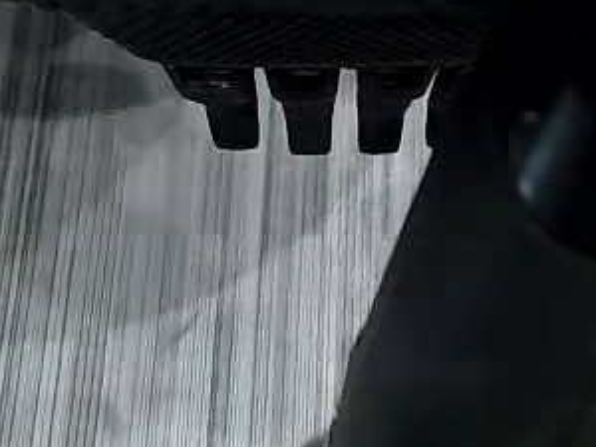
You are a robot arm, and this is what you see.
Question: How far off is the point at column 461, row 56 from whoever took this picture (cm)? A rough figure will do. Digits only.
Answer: 8

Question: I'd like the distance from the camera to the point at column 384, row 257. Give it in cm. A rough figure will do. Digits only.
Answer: 60

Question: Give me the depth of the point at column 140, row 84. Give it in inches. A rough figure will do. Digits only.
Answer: 25

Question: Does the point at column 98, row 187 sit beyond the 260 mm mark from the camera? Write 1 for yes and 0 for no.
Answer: 1

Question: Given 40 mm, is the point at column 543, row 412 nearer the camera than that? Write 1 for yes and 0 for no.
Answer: 0

